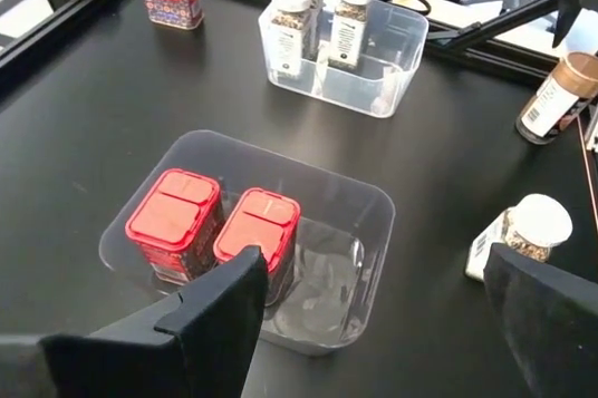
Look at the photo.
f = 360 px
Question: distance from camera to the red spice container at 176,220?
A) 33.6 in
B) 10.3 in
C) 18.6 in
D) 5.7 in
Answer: B

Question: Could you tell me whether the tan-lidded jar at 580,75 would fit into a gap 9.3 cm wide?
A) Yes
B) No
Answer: A

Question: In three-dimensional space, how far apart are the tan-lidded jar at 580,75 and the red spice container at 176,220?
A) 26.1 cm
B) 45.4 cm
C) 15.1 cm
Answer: B

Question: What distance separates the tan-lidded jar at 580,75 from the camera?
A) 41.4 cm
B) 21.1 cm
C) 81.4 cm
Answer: A

